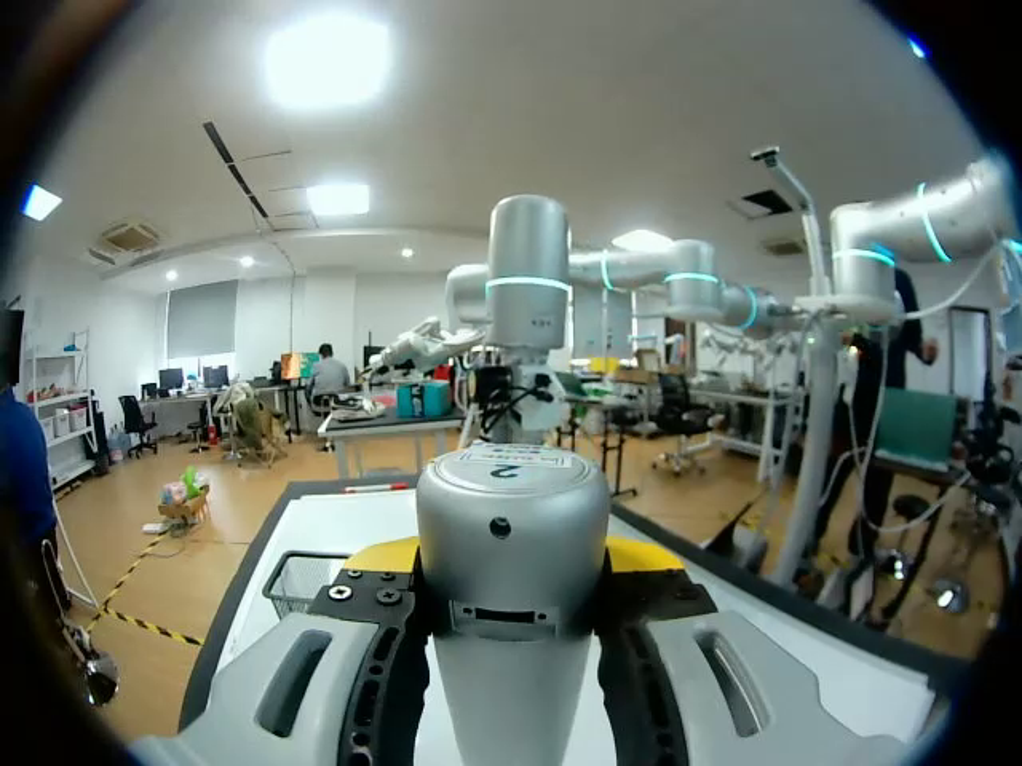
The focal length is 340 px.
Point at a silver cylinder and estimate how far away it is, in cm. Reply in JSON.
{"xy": [527, 288], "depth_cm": 35.9}
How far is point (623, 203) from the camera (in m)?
2.923
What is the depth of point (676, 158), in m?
1.948
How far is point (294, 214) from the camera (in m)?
2.586
